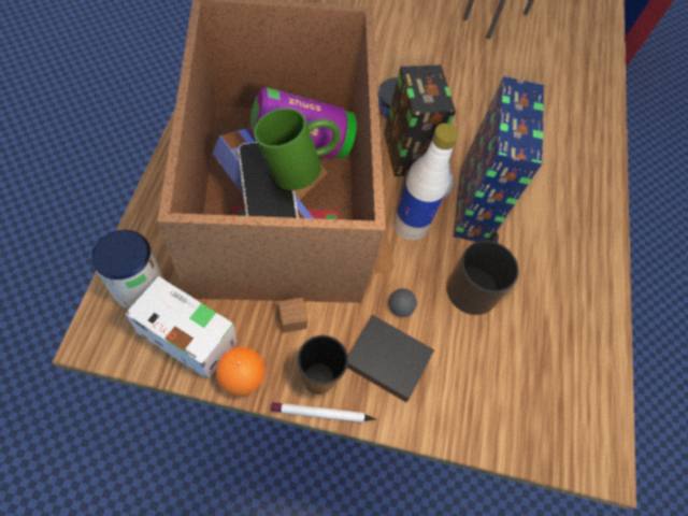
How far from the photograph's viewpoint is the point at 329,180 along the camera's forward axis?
0.952 m

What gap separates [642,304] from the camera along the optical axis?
1981mm

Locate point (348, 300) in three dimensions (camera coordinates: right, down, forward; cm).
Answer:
(0.7, 6.4, 84.8)

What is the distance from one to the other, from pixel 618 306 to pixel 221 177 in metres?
0.671

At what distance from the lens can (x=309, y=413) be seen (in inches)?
30.06

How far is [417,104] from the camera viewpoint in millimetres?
838

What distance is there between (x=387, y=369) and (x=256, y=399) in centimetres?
18.5

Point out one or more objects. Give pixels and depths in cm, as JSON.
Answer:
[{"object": "can", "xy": [125, 264], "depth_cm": 72.9}, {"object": "box", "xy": [389, 358], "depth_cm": 79.9}, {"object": "ball", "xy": [402, 302], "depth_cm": 81.9}]

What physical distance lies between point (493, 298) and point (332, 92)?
44.6cm

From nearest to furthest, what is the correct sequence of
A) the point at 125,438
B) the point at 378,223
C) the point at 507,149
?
1. the point at 378,223
2. the point at 507,149
3. the point at 125,438

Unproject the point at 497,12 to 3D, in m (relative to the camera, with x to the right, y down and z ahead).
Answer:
(0.297, -0.476, 1.098)

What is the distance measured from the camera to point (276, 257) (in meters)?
0.721

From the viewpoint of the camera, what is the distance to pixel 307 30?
859mm

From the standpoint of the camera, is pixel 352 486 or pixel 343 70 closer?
pixel 343 70

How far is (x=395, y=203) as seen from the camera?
0.946 metres

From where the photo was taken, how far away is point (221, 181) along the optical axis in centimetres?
92.9

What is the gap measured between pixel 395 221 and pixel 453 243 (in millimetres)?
102
